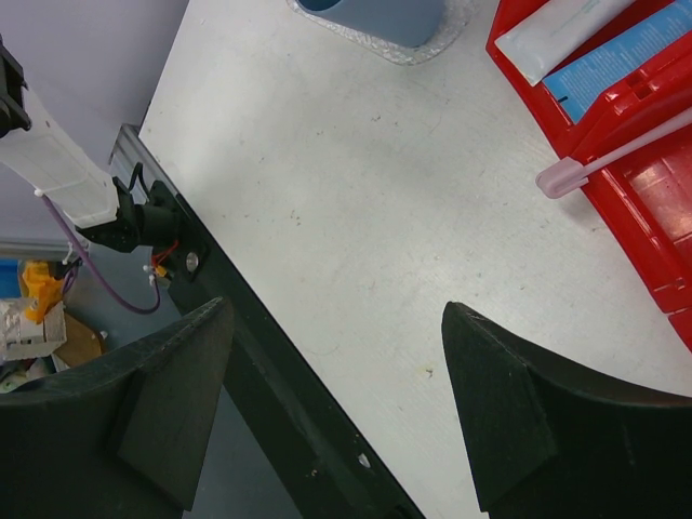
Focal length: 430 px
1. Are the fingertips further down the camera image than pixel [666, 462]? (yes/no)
No.
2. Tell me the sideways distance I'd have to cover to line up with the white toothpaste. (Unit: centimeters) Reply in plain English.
14.3 cm to the right, more or less.
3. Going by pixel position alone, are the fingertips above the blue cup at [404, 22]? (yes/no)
No.
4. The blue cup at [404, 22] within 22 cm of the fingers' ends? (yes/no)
No.
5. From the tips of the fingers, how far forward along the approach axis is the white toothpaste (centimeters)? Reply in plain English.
The white toothpaste is 23.3 cm ahead.
